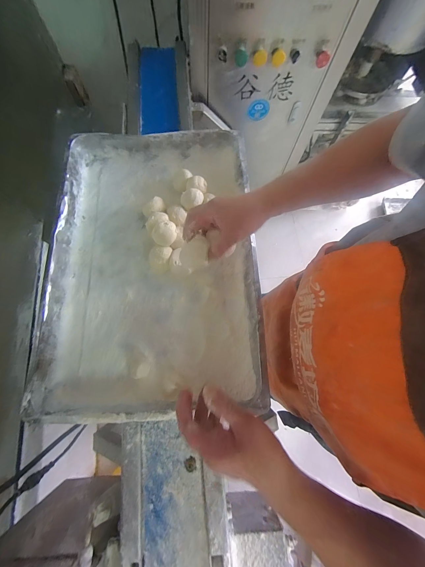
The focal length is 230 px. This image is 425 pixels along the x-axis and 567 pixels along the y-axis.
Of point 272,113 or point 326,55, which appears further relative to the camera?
point 272,113

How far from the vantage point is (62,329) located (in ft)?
1.395

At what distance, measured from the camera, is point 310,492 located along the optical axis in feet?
0.822

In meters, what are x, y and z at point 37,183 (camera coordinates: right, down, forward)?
(-0.877, -0.501, 1.156)

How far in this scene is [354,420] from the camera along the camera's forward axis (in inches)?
8.90

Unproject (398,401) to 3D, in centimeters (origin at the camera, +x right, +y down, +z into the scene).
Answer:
(14.5, 9.2, 18.0)

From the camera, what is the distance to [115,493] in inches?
17.34

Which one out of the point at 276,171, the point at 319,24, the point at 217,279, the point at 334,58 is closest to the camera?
the point at 217,279

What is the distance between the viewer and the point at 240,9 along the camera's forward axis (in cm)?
59.2

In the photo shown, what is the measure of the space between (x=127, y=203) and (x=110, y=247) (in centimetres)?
11.8

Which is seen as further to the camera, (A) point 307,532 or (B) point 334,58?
(B) point 334,58

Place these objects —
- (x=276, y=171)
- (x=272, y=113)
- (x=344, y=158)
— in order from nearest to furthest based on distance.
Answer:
1. (x=344, y=158)
2. (x=272, y=113)
3. (x=276, y=171)

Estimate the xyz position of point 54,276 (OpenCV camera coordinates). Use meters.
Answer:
(-0.298, -0.014, 0.435)

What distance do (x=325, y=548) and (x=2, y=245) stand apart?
1530 millimetres

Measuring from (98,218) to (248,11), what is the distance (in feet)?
2.180

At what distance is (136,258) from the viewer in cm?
49.3

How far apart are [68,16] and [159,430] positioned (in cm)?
159.7

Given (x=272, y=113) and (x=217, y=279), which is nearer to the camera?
(x=217, y=279)

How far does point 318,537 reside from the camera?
0.750ft

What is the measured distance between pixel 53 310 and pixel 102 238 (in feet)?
0.578

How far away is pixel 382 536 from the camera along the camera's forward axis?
233 millimetres

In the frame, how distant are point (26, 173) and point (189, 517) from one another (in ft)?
4.807

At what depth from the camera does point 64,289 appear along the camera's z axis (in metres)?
0.448
